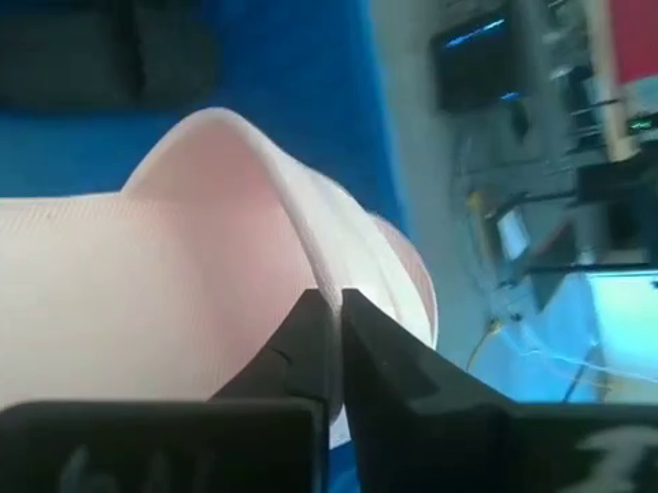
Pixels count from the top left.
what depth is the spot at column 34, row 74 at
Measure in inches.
12.7
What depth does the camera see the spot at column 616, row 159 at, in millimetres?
2432
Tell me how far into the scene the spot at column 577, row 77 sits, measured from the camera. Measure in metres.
2.619
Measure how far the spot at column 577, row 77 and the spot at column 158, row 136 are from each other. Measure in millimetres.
2824
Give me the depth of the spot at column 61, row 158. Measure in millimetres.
357
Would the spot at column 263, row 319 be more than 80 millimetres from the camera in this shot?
yes
